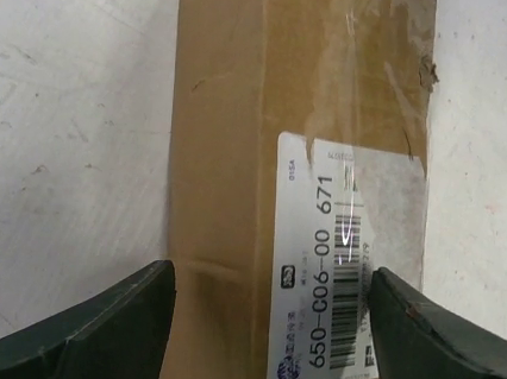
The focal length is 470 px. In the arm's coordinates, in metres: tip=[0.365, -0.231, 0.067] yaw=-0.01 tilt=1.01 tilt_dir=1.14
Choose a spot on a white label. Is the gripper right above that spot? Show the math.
White label: at (320, 341)
Going straight down, the gripper lands at: (269, 276)
Error right in the picture ≈ 0.011 m
Error up in the picture ≈ -0.019 m
Picture right, in the arm's axes = (cos(yaw), sin(yaw)) = (cos(-0.01), sin(-0.01)) = (1.000, -0.010)
Picture up, in the arm's axes = (-sin(yaw), cos(yaw)) = (0.010, 1.000)
Move = error right × picture right + error up × picture up = 0.011 × (1.000, -0.010) + (-0.019) × (0.010, 1.000) = (0.011, -0.019) m
New position = tip + move = (0.365, -0.231) + (0.011, -0.019) = (0.376, -0.250) m
Length of the move = √(0.011² + (-0.019)²) = 0.022 m
Lined up (within 0.02 m)? 0.022 ≥ 0.02, so no
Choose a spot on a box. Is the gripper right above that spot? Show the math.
Box: at (307, 74)
Going straight down, the gripper lands at: (269, 276)
Error right in the picture ≈ 0.004 m
Error up in the picture ≈ 0.062 m
Picture right, in the arm's axes = (cos(yaw), sin(yaw)) = (cos(-0.01), sin(-0.01)) = (1.000, -0.010)
Picture up, in the arm's axes = (-sin(yaw), cos(yaw)) = (0.010, 1.000)
Move = error right × picture right + error up × picture up = 0.004 × (1.000, -0.010) + 0.062 × (0.010, 1.000) = (0.005, 0.062) m
New position = tip + move = (0.365, -0.231) + (0.005, 0.062) = (0.370, -0.169) m
Length of the move = √(0.005² + 0.062²) = 0.062 m
Lined up (within 0.02 m)? 0.062 ≥ 0.02, so no
